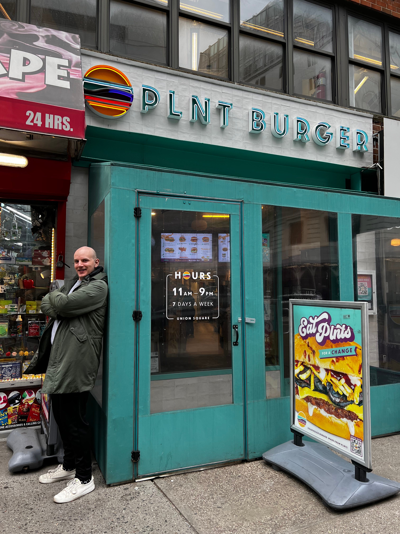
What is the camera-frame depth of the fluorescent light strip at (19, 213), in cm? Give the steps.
Opposite edges: (5, 207), (31, 221)
True span across the line of sight ~ 38.1 cm
Span in pixels = sqrt((31 - 5)**2 + (221 - 207)**2) = 30 px
Focal length ~ 390 px
Distance = focal length * true span / span in pixels = 390 * 38.1 / 30 = 495.3 cm
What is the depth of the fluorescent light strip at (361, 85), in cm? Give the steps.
Opposite edges: (367, 76), (353, 93)
True span across the line of sight ~ 42.4 cm
Span in pixels = sqrt((367 - 353)**2 + (93 - 76)**2) = 22 px
Distance = focal length * true span / span in pixels = 390 * 42.4 / 22 = 751.6 cm
